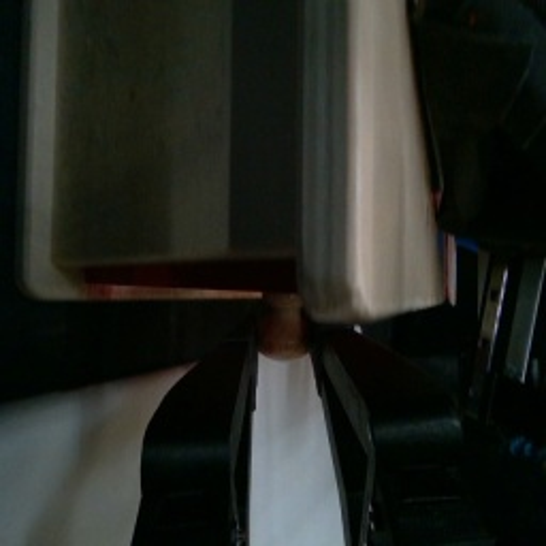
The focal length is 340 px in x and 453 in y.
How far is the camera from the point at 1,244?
0.097 metres

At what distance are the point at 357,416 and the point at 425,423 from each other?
0.020 meters

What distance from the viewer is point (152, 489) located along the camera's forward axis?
71mm

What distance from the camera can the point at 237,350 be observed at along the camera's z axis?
109 mm

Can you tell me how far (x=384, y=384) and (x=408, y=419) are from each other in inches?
0.45

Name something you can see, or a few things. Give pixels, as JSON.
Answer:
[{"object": "small pale knob", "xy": [284, 320]}]

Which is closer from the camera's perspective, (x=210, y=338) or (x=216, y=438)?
(x=216, y=438)

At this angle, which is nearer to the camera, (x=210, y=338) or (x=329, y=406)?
(x=329, y=406)

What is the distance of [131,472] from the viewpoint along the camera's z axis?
0.130 m

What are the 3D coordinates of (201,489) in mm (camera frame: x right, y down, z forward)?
(-15, 35, 71)

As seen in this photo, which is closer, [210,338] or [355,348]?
[355,348]

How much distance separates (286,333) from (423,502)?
6.9 cm

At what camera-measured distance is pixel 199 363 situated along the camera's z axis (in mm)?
101

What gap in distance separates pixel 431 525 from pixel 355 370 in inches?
1.32

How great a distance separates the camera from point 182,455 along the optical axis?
2.82 inches

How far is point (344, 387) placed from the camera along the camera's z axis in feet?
0.321

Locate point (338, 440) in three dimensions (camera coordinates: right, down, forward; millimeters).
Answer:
(22, 42, 112)

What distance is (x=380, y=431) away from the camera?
0.242ft
